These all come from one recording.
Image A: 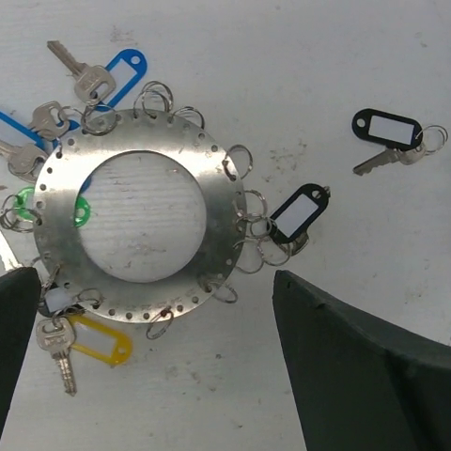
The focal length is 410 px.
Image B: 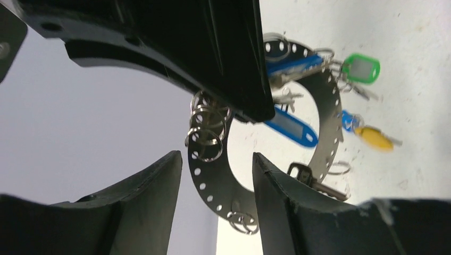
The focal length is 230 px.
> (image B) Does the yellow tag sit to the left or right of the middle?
right
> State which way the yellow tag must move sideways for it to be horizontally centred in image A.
right
